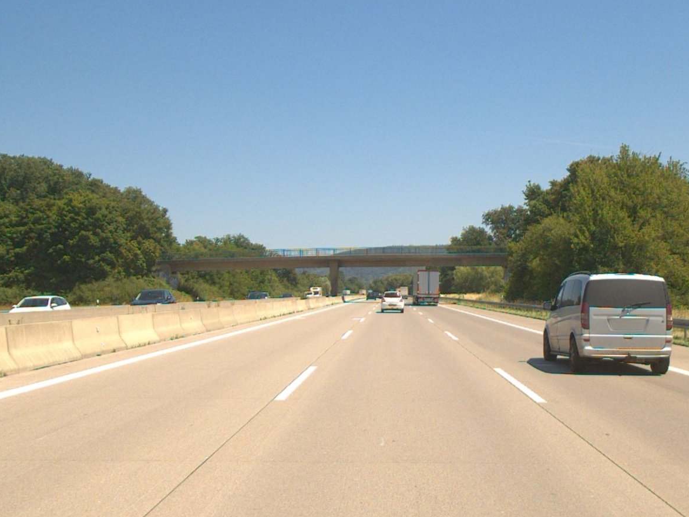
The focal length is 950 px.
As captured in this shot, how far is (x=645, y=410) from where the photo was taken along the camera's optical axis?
40.1 feet

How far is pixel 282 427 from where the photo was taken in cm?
1066

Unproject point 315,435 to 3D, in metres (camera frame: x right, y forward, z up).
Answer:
(-0.31, 10.17, -1.81)

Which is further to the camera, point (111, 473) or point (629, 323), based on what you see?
point (629, 323)

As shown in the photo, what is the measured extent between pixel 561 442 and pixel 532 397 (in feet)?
13.5

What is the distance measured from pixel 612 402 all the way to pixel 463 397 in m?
2.13

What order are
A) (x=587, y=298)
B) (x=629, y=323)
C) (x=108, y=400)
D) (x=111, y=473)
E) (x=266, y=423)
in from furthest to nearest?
(x=587, y=298) → (x=629, y=323) → (x=108, y=400) → (x=266, y=423) → (x=111, y=473)

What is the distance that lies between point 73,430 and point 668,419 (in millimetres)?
6827

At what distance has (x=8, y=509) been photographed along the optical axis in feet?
21.5

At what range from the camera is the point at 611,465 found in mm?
8202

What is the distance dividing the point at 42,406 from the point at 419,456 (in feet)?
20.1

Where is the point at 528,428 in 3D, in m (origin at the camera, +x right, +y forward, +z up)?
(2.06, 10.47, -1.82)

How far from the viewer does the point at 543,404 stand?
41.9 ft

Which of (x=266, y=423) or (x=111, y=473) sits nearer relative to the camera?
(x=111, y=473)

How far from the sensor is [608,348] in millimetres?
16601

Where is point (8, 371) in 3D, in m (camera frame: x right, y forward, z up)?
(-5.84, 17.01, -1.88)

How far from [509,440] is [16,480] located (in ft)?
15.7

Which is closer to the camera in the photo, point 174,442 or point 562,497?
point 562,497

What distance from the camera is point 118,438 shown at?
9.89 metres

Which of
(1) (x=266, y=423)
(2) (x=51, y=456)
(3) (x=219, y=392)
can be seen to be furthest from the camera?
(3) (x=219, y=392)

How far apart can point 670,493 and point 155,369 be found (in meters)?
12.8

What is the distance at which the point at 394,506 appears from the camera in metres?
6.76

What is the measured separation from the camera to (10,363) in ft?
56.7
